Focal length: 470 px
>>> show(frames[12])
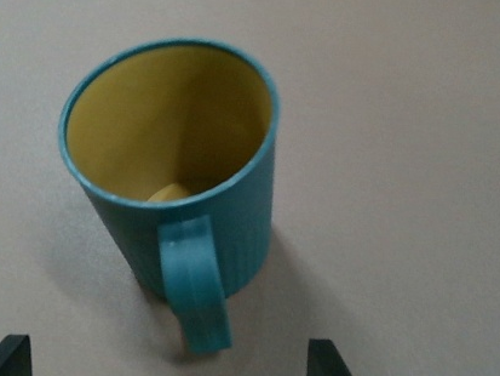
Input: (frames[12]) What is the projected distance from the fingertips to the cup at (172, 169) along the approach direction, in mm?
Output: 97
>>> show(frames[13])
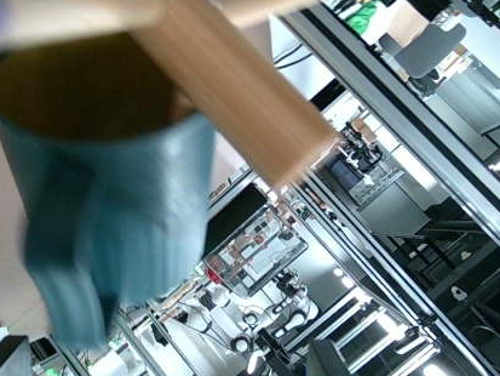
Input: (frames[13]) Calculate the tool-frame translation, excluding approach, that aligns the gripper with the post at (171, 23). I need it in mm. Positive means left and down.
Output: (-2, -110)
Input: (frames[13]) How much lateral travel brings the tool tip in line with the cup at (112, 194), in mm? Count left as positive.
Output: 17
